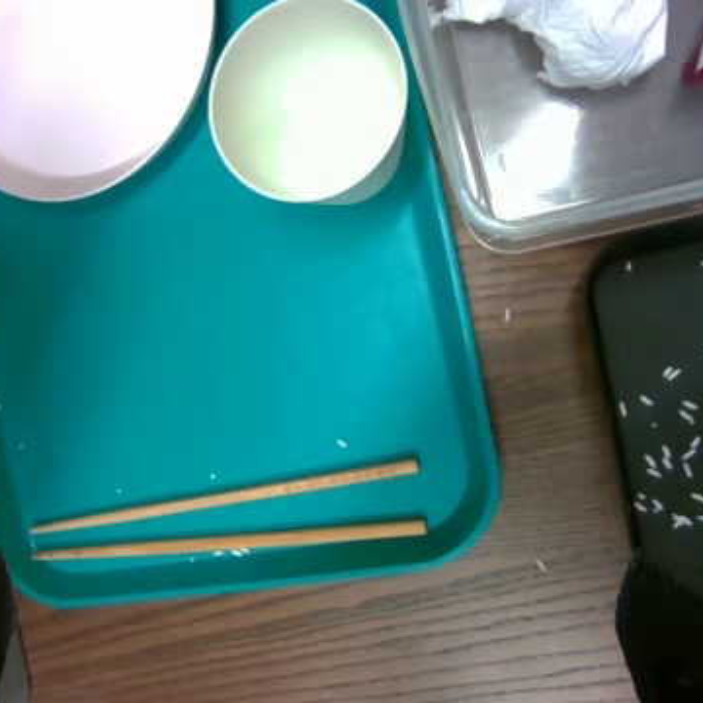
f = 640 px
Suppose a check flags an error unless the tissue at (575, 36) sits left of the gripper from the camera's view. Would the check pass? no
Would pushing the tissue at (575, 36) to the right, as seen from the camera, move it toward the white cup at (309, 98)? no
